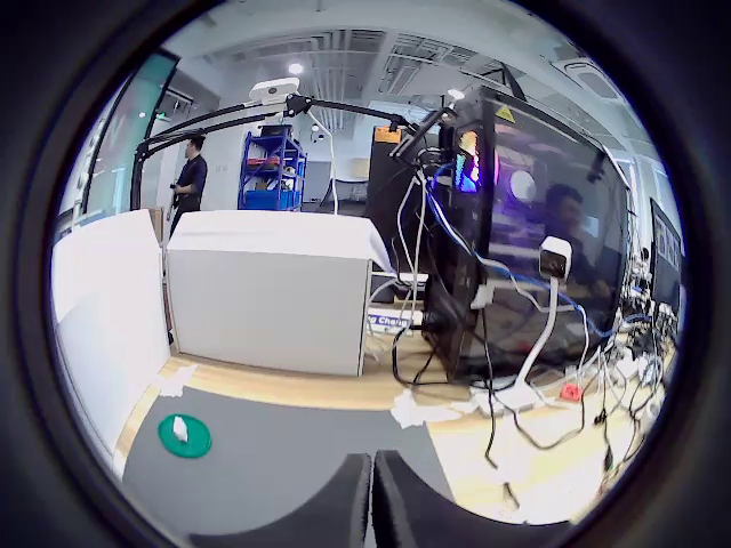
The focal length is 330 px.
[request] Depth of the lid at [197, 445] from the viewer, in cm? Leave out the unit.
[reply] 26.7
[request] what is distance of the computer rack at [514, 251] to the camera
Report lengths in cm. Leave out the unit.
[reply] 43.1
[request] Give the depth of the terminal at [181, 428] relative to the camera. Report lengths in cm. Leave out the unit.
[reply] 28.1
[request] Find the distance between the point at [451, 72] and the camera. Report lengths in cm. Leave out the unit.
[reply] 284.4
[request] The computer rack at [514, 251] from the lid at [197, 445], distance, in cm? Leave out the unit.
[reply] 51.0
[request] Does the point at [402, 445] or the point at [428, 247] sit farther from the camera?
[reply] point at [428, 247]
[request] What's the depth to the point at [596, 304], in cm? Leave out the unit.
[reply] 48.4
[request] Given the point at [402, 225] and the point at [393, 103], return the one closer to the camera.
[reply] point at [402, 225]
